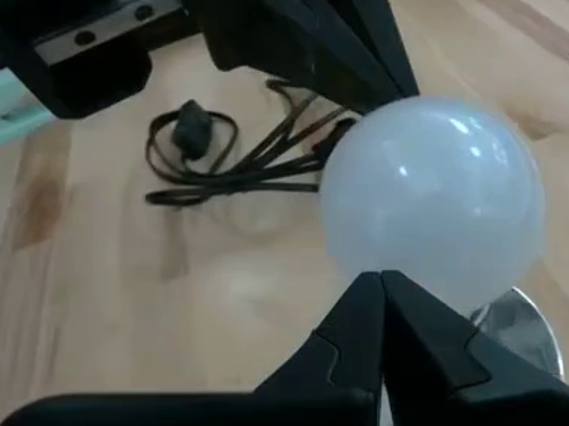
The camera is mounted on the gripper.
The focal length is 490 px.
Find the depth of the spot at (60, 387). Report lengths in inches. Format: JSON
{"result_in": 11.0}
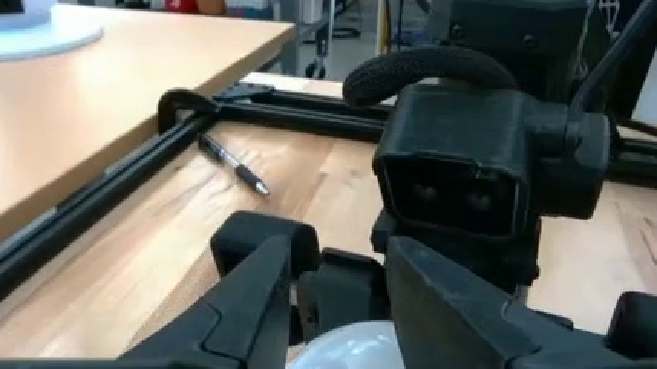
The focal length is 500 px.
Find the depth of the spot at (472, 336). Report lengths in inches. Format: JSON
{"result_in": 2.7}
